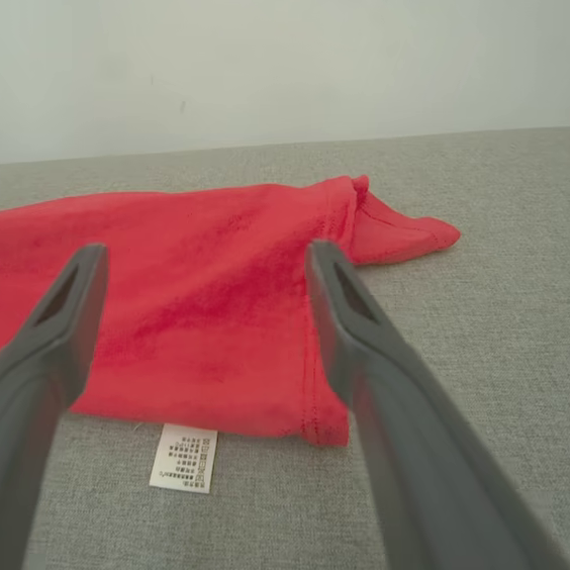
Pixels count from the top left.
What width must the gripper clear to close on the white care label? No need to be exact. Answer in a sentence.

The white care label is roughly 25 mm across.

